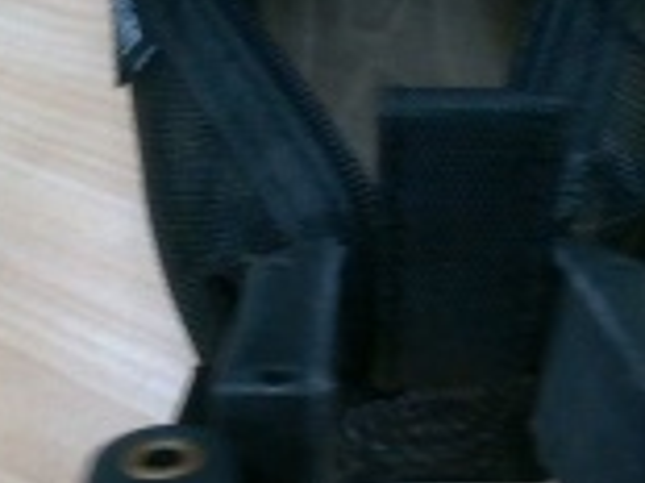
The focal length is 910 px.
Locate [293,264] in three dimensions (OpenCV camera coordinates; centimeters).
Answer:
(-0.3, 0.2, 9.5)

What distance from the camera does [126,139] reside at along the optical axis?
22.2cm

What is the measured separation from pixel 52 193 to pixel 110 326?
45mm

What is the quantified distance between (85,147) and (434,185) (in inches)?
5.93

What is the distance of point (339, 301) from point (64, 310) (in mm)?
110

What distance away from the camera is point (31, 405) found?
0.553ft

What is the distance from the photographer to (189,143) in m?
0.112

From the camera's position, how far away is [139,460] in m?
0.072

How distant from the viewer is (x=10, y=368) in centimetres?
17.5

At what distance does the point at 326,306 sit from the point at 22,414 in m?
0.102

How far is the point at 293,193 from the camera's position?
3.97 inches

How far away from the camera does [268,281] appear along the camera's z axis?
0.091 metres

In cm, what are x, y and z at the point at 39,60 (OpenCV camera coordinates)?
(-7.6, -4.9, 24.9)

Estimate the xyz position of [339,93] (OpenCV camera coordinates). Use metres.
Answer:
(0.004, -0.037, 0.227)

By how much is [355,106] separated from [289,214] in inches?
5.00

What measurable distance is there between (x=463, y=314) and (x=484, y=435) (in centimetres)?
4.2

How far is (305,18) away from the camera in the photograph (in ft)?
0.821

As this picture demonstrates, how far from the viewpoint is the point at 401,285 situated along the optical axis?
3.67 inches
